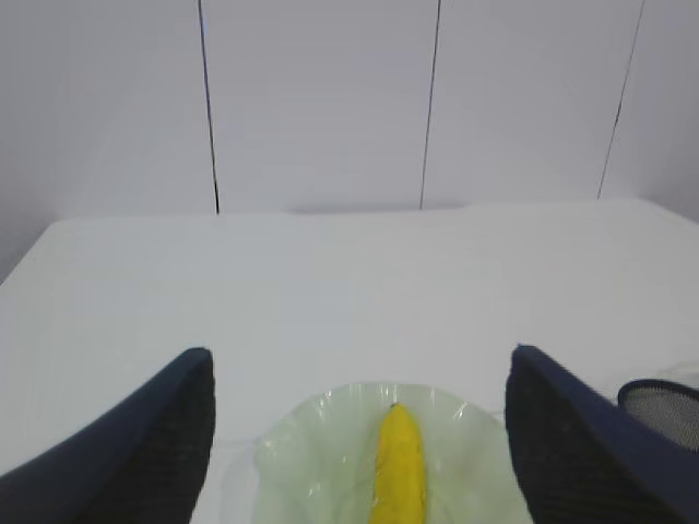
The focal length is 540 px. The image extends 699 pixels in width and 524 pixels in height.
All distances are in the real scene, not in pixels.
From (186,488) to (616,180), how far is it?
1131 mm

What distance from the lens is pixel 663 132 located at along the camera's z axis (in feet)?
3.40

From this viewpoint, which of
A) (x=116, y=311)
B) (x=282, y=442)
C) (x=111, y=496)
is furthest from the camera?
(x=116, y=311)

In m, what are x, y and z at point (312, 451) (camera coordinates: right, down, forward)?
(-0.029, 0.164, 0.429)

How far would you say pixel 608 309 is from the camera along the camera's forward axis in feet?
2.32

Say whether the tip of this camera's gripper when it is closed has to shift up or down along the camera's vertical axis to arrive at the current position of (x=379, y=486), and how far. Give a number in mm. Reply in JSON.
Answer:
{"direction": "down", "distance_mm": 148}

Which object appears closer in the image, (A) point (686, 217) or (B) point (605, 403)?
(B) point (605, 403)

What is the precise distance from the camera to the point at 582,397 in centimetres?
9.4

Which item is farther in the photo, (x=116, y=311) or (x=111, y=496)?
(x=116, y=311)

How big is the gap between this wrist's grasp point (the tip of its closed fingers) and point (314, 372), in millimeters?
458

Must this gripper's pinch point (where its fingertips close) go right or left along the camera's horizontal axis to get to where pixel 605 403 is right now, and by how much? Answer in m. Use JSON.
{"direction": "right", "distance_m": 0.040}

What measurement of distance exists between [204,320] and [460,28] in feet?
1.99

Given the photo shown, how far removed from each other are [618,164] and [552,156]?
148 millimetres

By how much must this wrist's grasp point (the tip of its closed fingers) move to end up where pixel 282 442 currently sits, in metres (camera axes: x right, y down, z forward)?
(-0.054, 0.120, 0.293)

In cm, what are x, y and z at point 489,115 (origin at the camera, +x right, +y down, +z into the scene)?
(24.8, -22.9, 95.4)

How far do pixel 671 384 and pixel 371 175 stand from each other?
2.054 ft

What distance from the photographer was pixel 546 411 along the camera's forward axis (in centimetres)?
9.7

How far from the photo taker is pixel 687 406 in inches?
16.51

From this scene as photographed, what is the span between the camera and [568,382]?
0.328ft

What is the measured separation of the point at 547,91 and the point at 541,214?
22.6 centimetres

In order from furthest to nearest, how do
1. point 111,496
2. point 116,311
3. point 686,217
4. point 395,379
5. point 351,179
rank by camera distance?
point 686,217, point 351,179, point 116,311, point 395,379, point 111,496

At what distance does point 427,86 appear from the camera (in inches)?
35.80

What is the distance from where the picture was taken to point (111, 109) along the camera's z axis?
84.4cm

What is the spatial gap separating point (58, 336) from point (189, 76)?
43.7 centimetres

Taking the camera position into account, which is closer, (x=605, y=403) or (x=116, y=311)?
(x=605, y=403)

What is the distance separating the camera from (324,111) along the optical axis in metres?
0.90

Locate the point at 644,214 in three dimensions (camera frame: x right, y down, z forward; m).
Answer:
(0.569, -0.058, 1.045)
